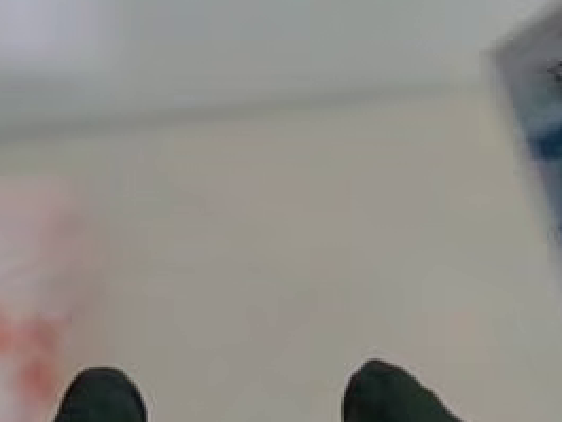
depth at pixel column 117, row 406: 9.5 centimeters.
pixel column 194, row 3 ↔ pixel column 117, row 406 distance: 82.0 centimeters.
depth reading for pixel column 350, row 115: 96.0 centimeters.
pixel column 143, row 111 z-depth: 92.1 centimeters.
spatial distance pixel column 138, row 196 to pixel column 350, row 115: 26.9 centimeters.
